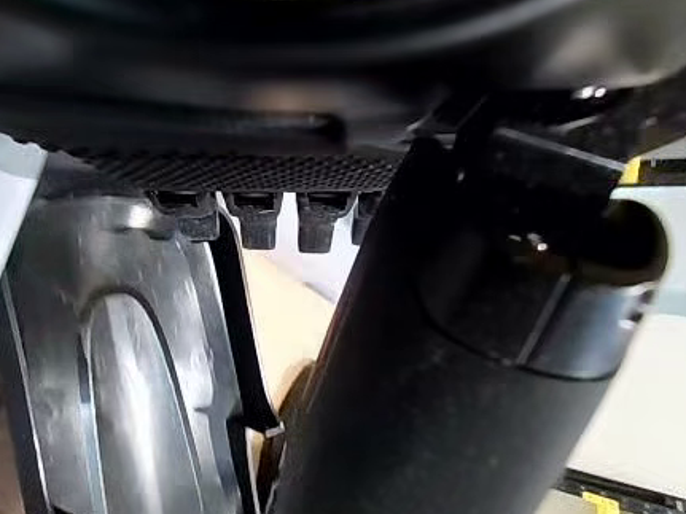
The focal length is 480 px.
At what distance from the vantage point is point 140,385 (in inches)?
10.36

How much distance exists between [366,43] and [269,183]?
4.9 centimetres

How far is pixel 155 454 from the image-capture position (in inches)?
10.72

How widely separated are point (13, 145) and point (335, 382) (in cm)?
15.4

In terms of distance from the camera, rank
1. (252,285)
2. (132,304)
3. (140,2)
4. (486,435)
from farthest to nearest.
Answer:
(252,285) → (132,304) → (486,435) → (140,2)

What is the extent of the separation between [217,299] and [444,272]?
266 mm

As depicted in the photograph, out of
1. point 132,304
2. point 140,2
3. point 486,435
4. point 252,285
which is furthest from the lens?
point 252,285

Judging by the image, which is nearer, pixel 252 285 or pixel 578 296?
pixel 578 296

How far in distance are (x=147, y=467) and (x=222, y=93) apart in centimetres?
27.6

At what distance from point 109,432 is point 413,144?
25.2cm

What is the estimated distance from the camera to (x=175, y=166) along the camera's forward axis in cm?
8.5

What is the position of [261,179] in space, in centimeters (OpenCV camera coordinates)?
(-1.6, -1.5, 9.2)

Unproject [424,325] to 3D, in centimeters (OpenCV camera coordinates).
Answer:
(1.1, 0.9, 6.6)

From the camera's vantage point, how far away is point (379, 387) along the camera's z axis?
0.245 ft

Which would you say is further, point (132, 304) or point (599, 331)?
point (132, 304)

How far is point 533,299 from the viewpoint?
59 mm

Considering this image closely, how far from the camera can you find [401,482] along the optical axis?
78 mm

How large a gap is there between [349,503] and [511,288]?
0.05 meters

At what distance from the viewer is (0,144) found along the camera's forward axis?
16.1 centimetres

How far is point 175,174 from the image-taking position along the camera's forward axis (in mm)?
90

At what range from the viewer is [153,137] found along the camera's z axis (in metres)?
0.06

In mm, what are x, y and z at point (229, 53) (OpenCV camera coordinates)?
(-12, -21, 50)

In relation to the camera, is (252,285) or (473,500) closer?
(473,500)
